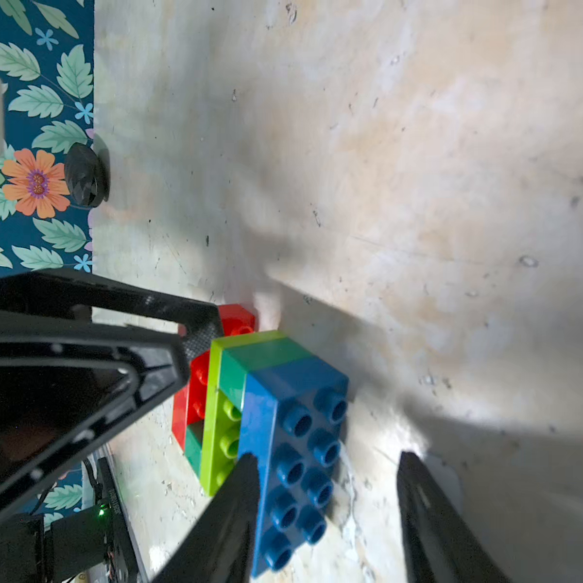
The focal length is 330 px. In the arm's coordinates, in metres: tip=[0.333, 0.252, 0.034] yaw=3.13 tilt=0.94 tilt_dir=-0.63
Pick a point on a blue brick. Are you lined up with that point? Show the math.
Blue brick: at (291, 454)
Spot straight below the gripper: (373, 445)
Gap right in the picture ≈ -0.014 m
Gap up in the picture ≈ 0.000 m
Picture right, in the arm's axes = (cos(yaw), sin(yaw)) = (cos(3.13), sin(3.13)) = (-1.000, 0.012)
Picture up, in the arm's axes = (-sin(yaw), cos(yaw)) = (-0.012, -1.000)
Move = gap right × picture right + gap up × picture up = -0.014 × (-1.000, 0.012) + 0.000 × (-0.012, -1.000) = (0.014, 0.000) m
New position = tip + move = (0.333, 0.252) + (0.014, 0.000) = (0.347, 0.252) m
Distance to move = √(0.014² + 0.000²) = 0.014 m
Lined up (within 0.02 m)? 0.014 < 0.02, so yes
